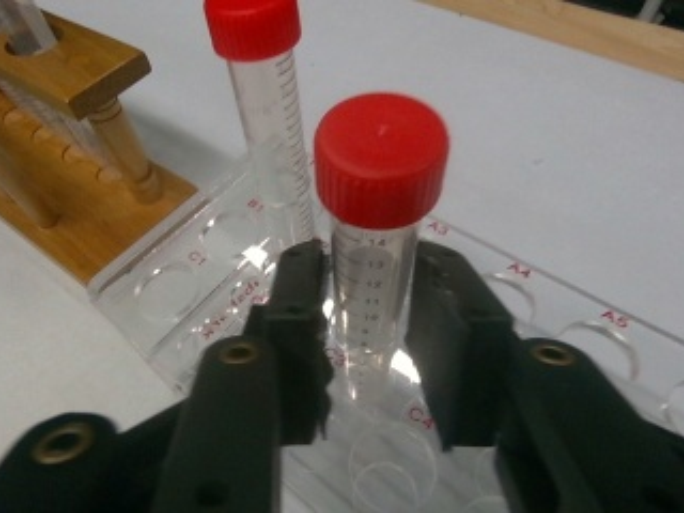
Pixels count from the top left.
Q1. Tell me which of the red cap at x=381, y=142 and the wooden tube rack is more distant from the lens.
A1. The wooden tube rack.

